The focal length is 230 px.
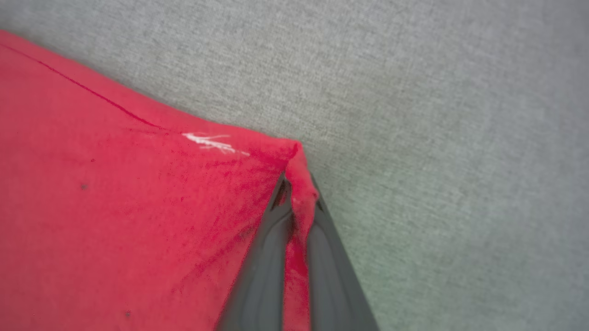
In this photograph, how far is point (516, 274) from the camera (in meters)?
0.10

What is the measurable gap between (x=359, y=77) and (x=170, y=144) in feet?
0.29

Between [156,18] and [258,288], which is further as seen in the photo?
[156,18]

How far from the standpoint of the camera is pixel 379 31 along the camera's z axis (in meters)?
0.10

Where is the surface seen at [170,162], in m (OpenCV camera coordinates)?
(-0.052, 0.000, 0.094)

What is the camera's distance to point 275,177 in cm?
9.5

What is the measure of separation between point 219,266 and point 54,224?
0.07 metres

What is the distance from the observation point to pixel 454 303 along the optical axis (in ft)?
0.34

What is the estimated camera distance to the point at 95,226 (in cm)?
9.4

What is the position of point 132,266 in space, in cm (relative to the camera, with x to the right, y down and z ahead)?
(-7.0, 4.5, 9.5)

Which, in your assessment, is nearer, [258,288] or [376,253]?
[258,288]

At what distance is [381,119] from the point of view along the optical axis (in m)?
0.10

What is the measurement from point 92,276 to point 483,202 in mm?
181

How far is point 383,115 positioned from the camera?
0.334 feet

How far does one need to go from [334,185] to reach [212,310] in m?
0.08

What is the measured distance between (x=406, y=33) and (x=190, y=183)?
118mm

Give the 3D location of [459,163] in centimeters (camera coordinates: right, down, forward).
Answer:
(7.7, 0.1, 10.2)

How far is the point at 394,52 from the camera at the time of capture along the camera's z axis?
0.10 m

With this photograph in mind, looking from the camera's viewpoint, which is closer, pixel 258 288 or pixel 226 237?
pixel 258 288

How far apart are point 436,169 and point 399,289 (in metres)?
0.06

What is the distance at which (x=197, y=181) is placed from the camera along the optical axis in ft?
0.31
